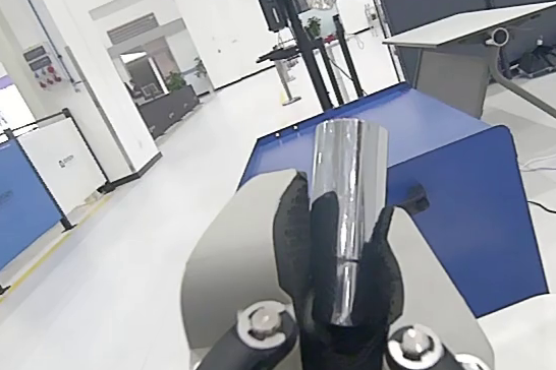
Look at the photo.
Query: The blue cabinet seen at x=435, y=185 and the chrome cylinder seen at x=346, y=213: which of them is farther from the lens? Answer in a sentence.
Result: Out of the blue cabinet seen at x=435, y=185 and the chrome cylinder seen at x=346, y=213, the one further from the camera is the blue cabinet.
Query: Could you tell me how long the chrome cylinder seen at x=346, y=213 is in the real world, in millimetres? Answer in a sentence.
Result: At full length, the chrome cylinder seen at x=346, y=213 measures close to 52 millimetres.
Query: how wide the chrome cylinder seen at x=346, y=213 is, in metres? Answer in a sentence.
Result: A gripper closing on the chrome cylinder seen at x=346, y=213 needs an opening of about 0.016 metres.
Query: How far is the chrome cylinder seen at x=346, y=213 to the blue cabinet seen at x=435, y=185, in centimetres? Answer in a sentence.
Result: Going straight from the chrome cylinder seen at x=346, y=213 to the blue cabinet seen at x=435, y=185 covers 53.6 centimetres.
